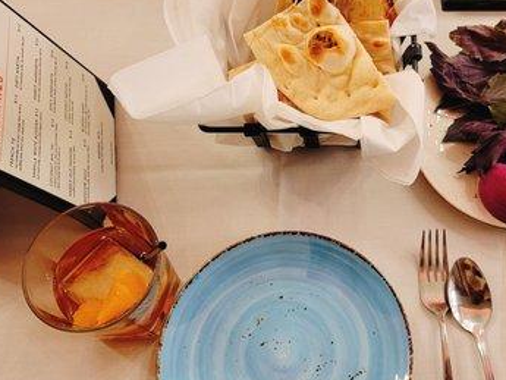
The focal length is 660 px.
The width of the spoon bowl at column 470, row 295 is 3.5 centimeters.
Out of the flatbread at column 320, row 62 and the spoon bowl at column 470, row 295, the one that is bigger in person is the flatbread.
